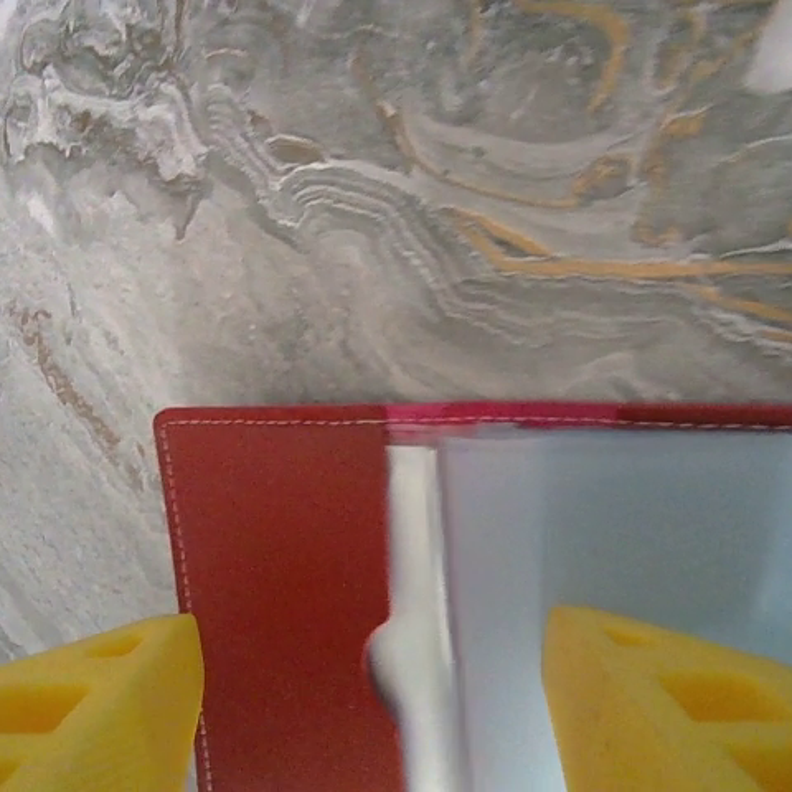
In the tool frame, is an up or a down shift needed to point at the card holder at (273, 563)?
down
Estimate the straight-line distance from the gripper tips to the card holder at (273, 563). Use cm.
5.3
